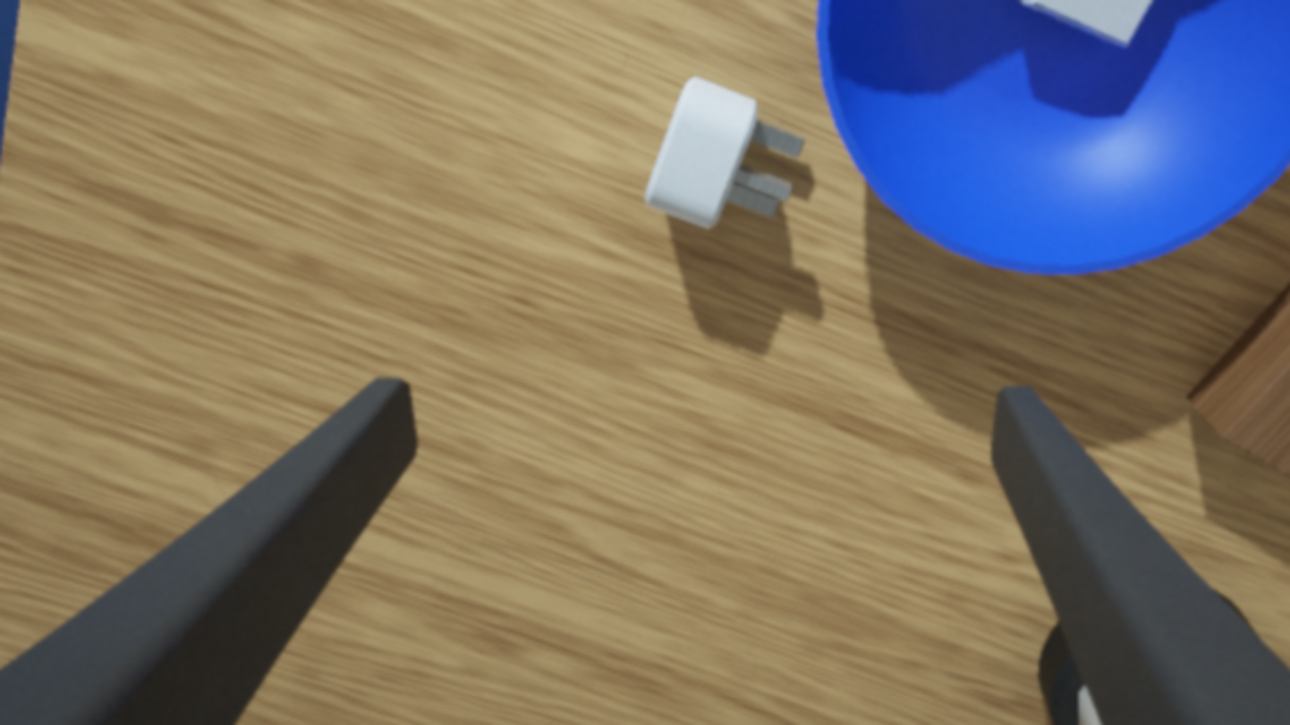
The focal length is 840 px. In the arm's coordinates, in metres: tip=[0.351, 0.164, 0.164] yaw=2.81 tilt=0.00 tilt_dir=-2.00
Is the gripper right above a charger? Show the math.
Charger: at (715, 157)
Where the gripper would land: (736, 186)
Error right in the image ≈ -0.005 m
Error up in the image ≈ 0.015 m
Image right, in the arm's axes = (cos(yaw), sin(yaw)) = (cos(2.81), sin(2.81)) = (-0.946, 0.326)
Image up, in the arm's axes = (-sin(yaw), cos(yaw)) = (-0.326, -0.946)
Move = error right · image right + error up · image up = -0.005 · (-0.946, 0.326) + 0.015 · (-0.326, -0.946) = (0.000, -0.016) m
Target = tip + move = (0.351, 0.164) + (0.000, -0.016) = (0.351, 0.148) m
Length of the move = √(0.000² + (-0.016)²) = 0.016 m
Lined up (within 0.02 m)? 0.016 < 0.02, so yes
